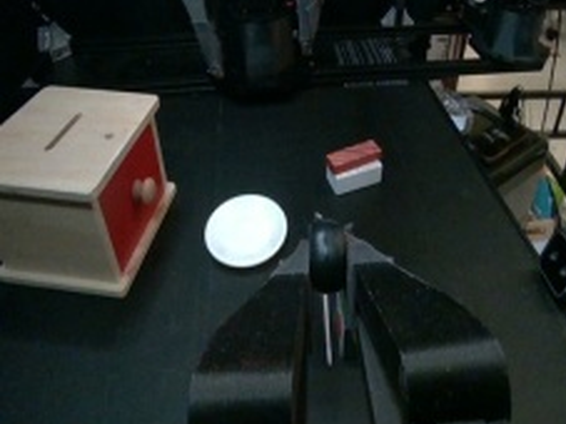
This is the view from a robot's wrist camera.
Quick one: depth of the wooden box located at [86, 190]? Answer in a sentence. Looking through the camera, the wooden box located at [86, 190] is about 34.8 centimetres away.
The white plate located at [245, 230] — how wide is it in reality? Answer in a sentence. In reality, the white plate located at [245, 230] is 9.6 centimetres wide.
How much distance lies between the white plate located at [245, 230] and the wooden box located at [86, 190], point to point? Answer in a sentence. The distance separating the white plate located at [245, 230] and the wooden box located at [86, 190] is roughly 18.0 centimetres.
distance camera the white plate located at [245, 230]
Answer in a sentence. The white plate located at [245, 230] appears at a camera distance of 47.5 centimetres.
